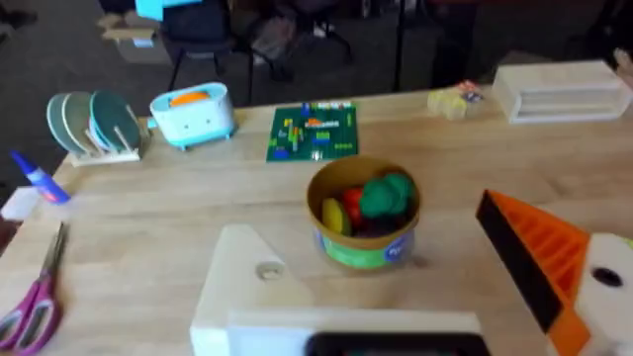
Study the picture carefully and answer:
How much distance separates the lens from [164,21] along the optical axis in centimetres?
203.2

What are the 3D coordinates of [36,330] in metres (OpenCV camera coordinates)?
(-0.360, 0.193, 0.467)

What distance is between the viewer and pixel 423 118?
675 mm

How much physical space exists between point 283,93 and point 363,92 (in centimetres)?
51.1

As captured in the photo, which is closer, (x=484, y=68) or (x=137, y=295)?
(x=137, y=295)

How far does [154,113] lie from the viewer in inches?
25.29

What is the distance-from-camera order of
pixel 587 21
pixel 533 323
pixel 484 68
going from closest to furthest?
pixel 533 323, pixel 484 68, pixel 587 21

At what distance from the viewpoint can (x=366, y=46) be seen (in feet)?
8.902

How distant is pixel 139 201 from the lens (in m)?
0.612

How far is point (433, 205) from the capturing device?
1.740 ft

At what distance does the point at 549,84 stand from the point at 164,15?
2.007 meters

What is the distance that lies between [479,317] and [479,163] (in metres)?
0.259

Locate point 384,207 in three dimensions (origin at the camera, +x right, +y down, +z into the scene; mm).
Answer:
(85, 31, 433)

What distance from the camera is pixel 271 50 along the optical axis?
8.675ft

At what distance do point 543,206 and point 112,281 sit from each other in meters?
0.618

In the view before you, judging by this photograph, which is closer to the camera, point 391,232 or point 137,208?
point 391,232

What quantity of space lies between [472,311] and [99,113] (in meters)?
0.658

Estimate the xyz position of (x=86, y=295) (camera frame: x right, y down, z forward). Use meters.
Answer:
(-0.311, 0.155, 0.492)

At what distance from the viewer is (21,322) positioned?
1.538 ft

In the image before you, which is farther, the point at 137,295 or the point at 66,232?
the point at 66,232

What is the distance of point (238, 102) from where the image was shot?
86.73 inches

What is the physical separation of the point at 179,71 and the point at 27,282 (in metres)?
2.257

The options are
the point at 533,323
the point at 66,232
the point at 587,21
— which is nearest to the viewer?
the point at 533,323
